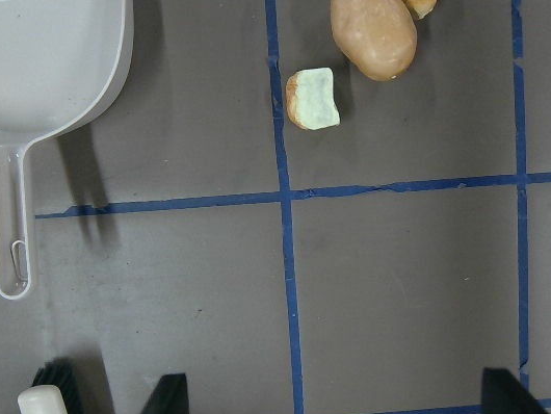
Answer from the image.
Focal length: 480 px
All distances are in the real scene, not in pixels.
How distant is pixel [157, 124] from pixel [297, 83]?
Just about 14.2 centimetres.
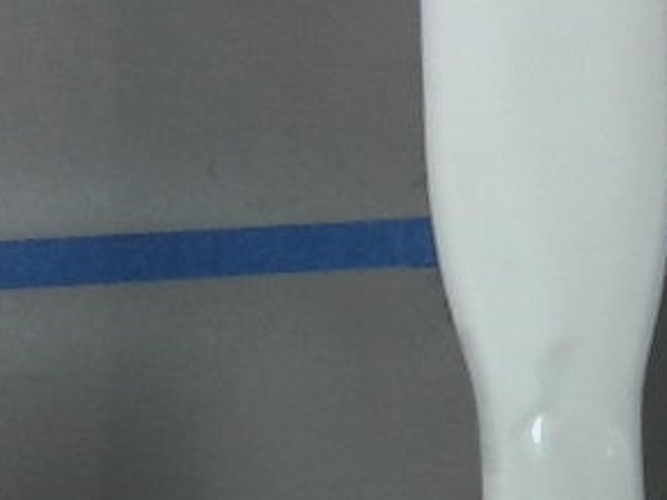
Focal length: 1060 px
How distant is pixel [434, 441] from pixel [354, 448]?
Just about 1.7 centimetres.
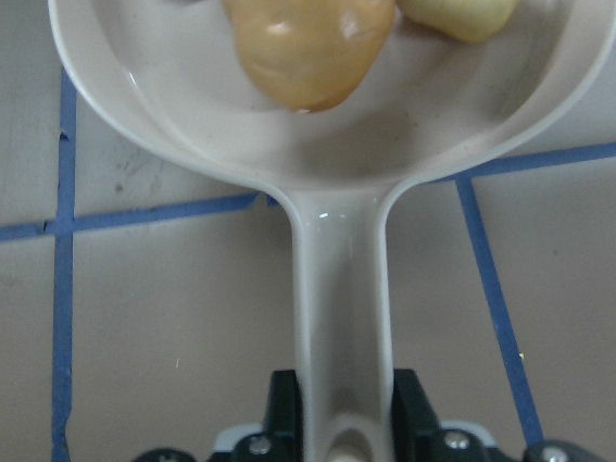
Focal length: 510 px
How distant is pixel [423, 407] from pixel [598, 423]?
Just about 20.6 centimetres.
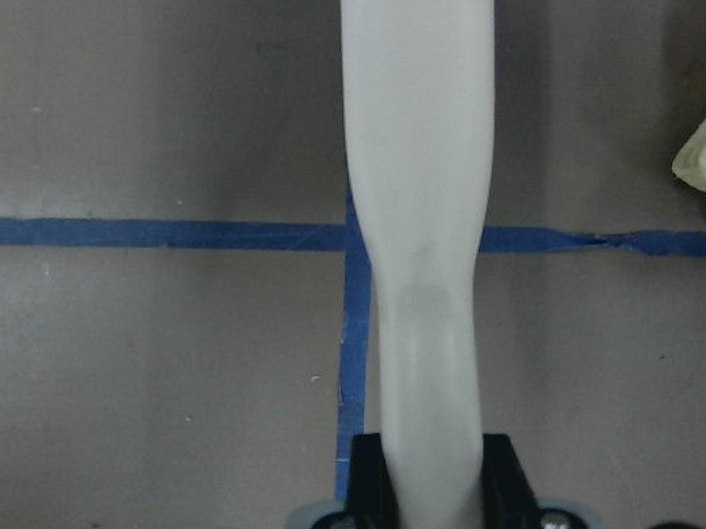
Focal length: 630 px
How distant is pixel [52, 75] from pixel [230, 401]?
Just about 13.2 centimetres.
